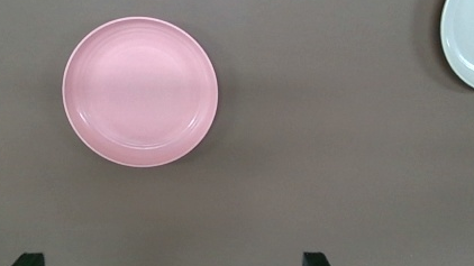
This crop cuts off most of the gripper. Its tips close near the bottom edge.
The left/right displacement of the pink plate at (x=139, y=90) relative to the tool tip is 2.9 in to the left.
In the eye-in-hand camera, the up/down gap between the gripper's aim and the pink plate is 1.4 in up.
